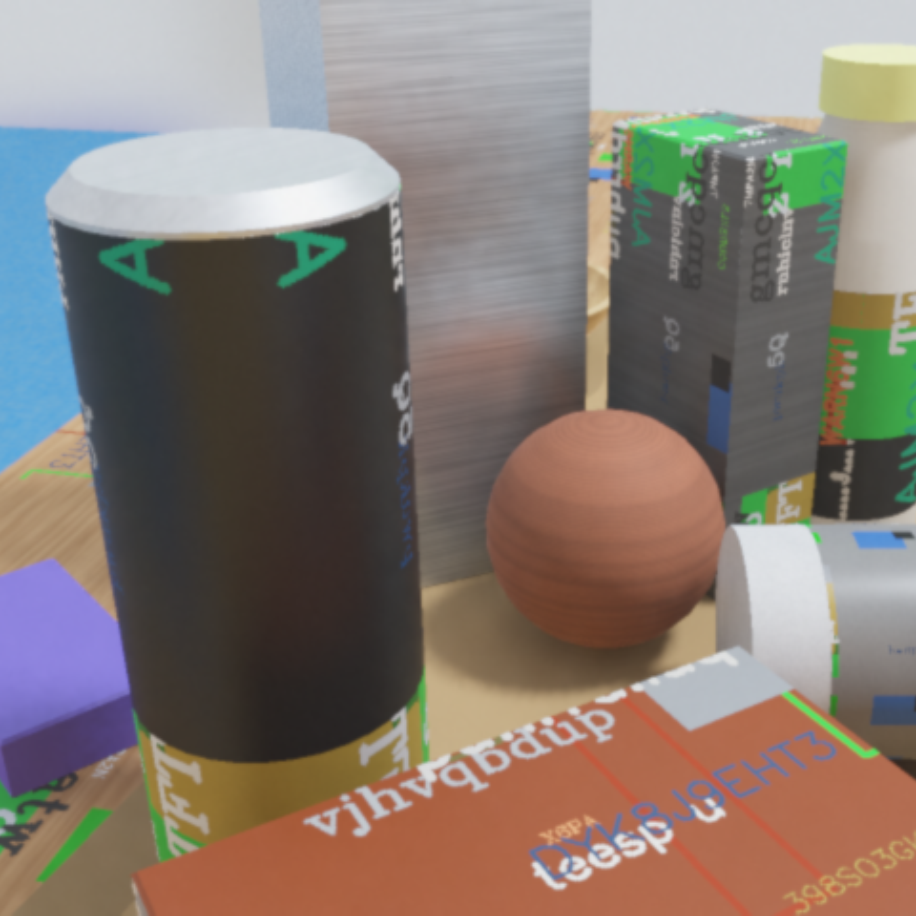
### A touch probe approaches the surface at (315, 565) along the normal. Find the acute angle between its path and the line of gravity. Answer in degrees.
~90 deg

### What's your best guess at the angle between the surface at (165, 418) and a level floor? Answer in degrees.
~90 deg

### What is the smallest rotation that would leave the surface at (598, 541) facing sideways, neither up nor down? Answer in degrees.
~25 deg

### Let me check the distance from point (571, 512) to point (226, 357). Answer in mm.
~115 millimeters

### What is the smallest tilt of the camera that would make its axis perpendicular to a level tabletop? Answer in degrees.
~64 deg

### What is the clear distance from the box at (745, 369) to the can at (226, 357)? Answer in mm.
~99 millimeters

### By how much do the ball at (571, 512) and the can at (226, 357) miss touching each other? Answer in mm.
~43 millimeters

